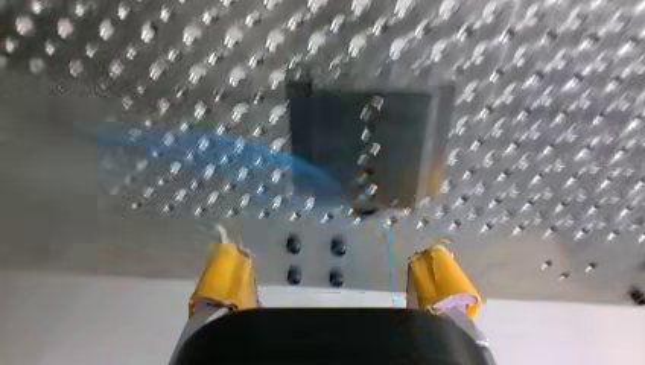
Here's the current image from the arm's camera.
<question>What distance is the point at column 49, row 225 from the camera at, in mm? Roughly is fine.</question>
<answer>roughly 302 mm</answer>
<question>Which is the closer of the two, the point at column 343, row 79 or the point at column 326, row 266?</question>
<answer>the point at column 343, row 79</answer>
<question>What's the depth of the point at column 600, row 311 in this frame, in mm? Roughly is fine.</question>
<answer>roughly 337 mm</answer>
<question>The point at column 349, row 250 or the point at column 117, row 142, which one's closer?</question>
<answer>the point at column 117, row 142</answer>
